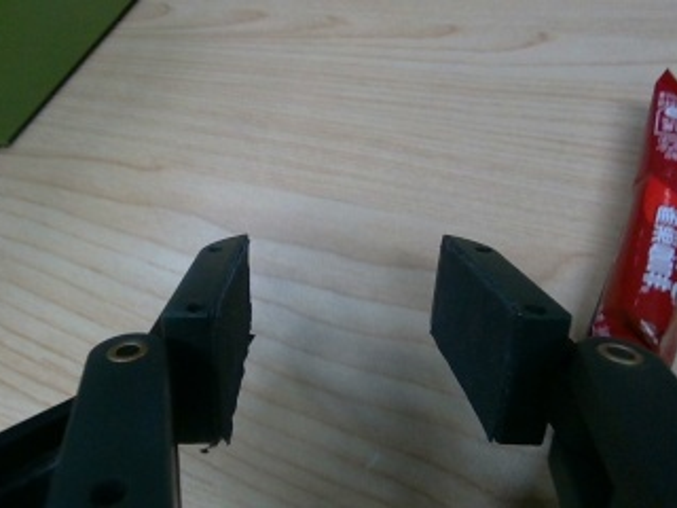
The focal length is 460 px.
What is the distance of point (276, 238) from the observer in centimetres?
14.0

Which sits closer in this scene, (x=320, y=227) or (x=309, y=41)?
(x=320, y=227)

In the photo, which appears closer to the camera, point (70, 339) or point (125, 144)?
point (70, 339)

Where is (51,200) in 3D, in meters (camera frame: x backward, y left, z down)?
(-0.155, 0.102, -0.019)

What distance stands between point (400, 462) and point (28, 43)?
0.197 m

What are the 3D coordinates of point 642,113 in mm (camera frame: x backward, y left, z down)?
(-156, -97, -45)

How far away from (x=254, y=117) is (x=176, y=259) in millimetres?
64

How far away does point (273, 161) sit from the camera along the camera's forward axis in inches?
6.16

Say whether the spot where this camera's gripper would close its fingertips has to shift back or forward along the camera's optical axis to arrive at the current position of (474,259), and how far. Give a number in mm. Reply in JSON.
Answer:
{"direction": "back", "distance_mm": 26}

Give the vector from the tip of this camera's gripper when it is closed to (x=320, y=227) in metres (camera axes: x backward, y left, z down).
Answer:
(-0.028, 0.004, -0.015)

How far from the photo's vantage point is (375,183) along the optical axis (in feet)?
0.488

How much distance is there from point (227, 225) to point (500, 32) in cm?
13.1

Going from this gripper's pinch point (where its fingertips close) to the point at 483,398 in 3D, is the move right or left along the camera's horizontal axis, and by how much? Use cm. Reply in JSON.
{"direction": "right", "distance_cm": 2.5}

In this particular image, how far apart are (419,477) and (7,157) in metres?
0.183

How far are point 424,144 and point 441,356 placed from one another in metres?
0.073

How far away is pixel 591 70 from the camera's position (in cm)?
16.9

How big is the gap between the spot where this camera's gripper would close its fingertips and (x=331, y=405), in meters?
0.031

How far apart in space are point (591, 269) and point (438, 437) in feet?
0.202

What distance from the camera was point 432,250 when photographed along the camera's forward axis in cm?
13.4

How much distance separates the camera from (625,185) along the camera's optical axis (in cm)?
14.2

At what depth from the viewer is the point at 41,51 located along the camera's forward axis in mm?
174

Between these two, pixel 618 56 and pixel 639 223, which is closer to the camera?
pixel 639 223

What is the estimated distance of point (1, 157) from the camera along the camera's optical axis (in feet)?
0.551

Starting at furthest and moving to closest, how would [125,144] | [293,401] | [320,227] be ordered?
[125,144]
[320,227]
[293,401]

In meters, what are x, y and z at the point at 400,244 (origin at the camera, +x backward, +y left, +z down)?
(-0.136, -0.018, -0.003)

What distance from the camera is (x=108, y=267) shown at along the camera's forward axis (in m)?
0.138

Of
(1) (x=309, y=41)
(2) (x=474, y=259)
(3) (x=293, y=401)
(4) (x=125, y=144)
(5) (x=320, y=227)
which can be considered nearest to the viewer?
(2) (x=474, y=259)
